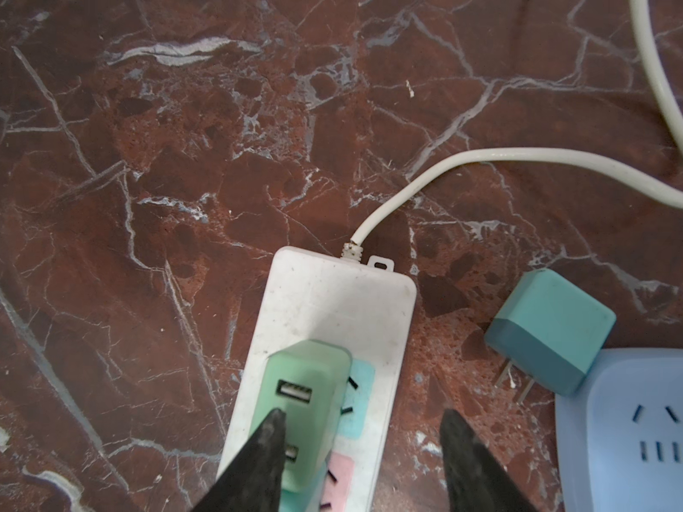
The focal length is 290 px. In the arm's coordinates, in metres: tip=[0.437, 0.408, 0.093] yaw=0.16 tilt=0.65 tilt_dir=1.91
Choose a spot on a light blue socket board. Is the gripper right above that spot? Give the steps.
Light blue socket board: at (671, 421)
Going straight down, the gripper lands at: (370, 385)
Gap right in the picture: about 0.131 m
Gap up in the picture: about -0.012 m
Picture right, in the arm's axes = (cos(yaw), sin(yaw)) = (cos(0.16), sin(0.16)) = (0.987, 0.159)
Picture up, in the arm's axes = (-sin(yaw), cos(yaw)) = (-0.159, 0.987)
Move = gap right * picture right + gap up * picture up = 0.131 * (0.987, 0.159) + (-0.012) * (-0.159, 0.987) = (0.131, 0.009) m
Target = tip + move = (0.437, 0.408) + (0.131, 0.009) = (0.568, 0.417) m
Length of the move = sqrt(0.131^2 + 0.009^2) = 0.131 m
Lined up (within 0.02 m)? 0.131 >= 0.02, so no
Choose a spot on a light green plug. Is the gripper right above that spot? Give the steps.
Light green plug: at (303, 399)
Going straight down, the gripper lands at: (370, 385)
Gap right in the picture: about -0.019 m
Gap up in the picture: about 0.005 m, ignoring height (the point only appears below the landing spot because of the viewpoint)
Picture right, in the arm's axes = (cos(yaw), sin(yaw)) = (cos(0.16), sin(0.16)) = (0.987, 0.159)
Picture up, in the arm's axes = (-sin(yaw), cos(yaw)) = (-0.159, 0.987)
Move = gap right * picture right + gap up * picture up = -0.019 * (0.987, 0.159) + 0.005 * (-0.159, 0.987) = (-0.020, 0.002) m
Target = tip + move = (0.437, 0.408) + (-0.020, 0.002) = (0.417, 0.410) m
Length of the move = sqrt((-0.020)^2 + 0.002^2) = 0.02010 m
Lined up (within 0.02 m)? 0.02010 >= 0.02, so no
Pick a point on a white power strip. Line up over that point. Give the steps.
White power strip: at (338, 301)
Going straight down, the gripper lands at: (370, 385)
Gap right in the picture: about -0.016 m
Gap up in the picture: about 0.038 m
Picture right, in the arm's axes = (cos(yaw), sin(yaw)) = (cos(0.16), sin(0.16)) = (0.987, 0.159)
Picture up, in the arm's axes = (-sin(yaw), cos(yaw)) = (-0.159, 0.987)
Move = gap right * picture right + gap up * picture up = -0.016 * (0.987, 0.159) + 0.038 * (-0.159, 0.987) = (-0.022, 0.035) m
Target = tip + move = (0.437, 0.408) + (-0.022, 0.035) = (0.415, 0.443) m
Length of the move = sqrt((-0.022)^2 + 0.035^2) = 0.041 m
Lined up before moving (within 0.02 m)? 0.041 >= 0.02, so no
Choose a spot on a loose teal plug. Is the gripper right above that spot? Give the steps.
Loose teal plug: at (550, 332)
Going straight down, the gripper lands at: (370, 385)
Gap right in the picture: about 0.087 m
Gap up in the picture: about 0.023 m
Picture right, in the arm's axes = (cos(yaw), sin(yaw)) = (cos(0.16), sin(0.16)) = (0.987, 0.159)
Picture up, in the arm's axes = (-sin(yaw), cos(yaw)) = (-0.159, 0.987)
Move = gap right * picture right + gap up * picture up = 0.087 * (0.987, 0.159) + 0.023 * (-0.159, 0.987) = (0.082, 0.037) m
Target = tip + move = (0.437, 0.408) + (0.082, 0.037) = (0.519, 0.445) m
Length of the move = sqrt(0.082^2 + 0.037^2) = 0.090 m
Lined up (within 0.02 m)? 0.090 >= 0.02, so no
